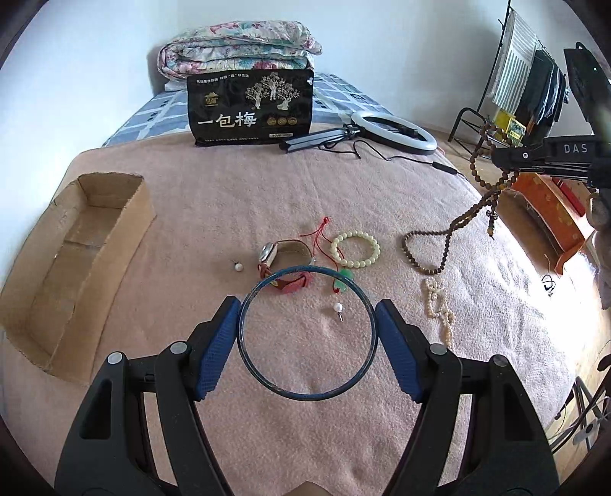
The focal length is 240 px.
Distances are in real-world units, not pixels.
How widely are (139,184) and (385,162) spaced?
1.451ft

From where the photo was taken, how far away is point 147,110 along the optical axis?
63.4cm

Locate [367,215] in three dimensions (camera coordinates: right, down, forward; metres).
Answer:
(0.088, -0.036, 0.329)

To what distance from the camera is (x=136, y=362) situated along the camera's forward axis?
63mm

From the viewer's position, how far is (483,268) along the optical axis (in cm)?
29.0

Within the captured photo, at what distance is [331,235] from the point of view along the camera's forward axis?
0.977 ft

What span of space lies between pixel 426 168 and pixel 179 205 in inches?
19.76

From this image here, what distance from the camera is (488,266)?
295 millimetres

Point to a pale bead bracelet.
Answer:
[355,249]

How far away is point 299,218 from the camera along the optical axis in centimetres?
31.0

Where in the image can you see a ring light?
[393, 132]

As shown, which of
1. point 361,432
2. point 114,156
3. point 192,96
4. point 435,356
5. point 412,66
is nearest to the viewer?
point 435,356

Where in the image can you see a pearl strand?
(439, 305)

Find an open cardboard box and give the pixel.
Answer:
[76,260]

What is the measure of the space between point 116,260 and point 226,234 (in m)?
0.14

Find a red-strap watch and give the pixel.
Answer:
(285, 263)

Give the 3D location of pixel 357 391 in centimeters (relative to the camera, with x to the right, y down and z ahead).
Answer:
(4.6, 13.5, 17.6)

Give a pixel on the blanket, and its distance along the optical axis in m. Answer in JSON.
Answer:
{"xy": [428, 263], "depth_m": 0.283}

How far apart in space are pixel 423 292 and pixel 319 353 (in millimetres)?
146

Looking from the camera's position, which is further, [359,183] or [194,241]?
[359,183]

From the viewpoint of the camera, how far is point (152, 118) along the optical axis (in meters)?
0.57

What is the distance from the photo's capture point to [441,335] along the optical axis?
0.22 meters

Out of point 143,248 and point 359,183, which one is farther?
point 359,183
